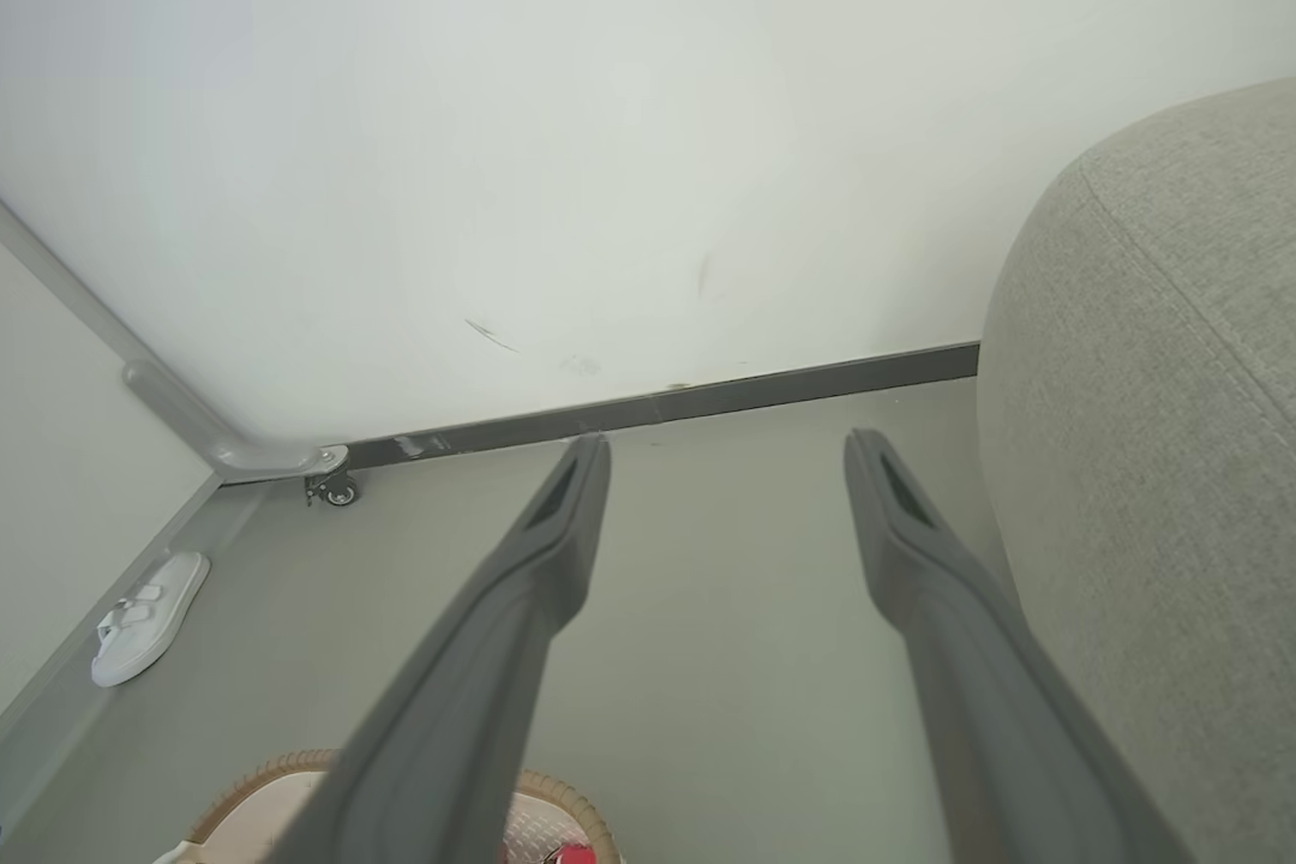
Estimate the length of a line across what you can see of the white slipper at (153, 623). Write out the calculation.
Actual span ≈ 7.5 cm
Endpoints: (126, 597), (171, 640)
Span in the image = √((171 − 126)² + (640 − 597)²) = 62 px
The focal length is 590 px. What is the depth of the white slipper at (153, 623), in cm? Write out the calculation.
Depth = focal length × actual span ÷ span in the image = 590 × 7.5 ÷ 62 = 71.4 cm
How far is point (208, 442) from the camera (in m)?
0.769
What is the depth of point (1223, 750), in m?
0.153
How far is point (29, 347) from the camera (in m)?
0.610
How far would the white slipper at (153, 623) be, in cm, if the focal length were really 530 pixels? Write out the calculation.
Depth = focal length × actual span ÷ span in the image = 530 × 7.5 ÷ 62 = 64.1 cm
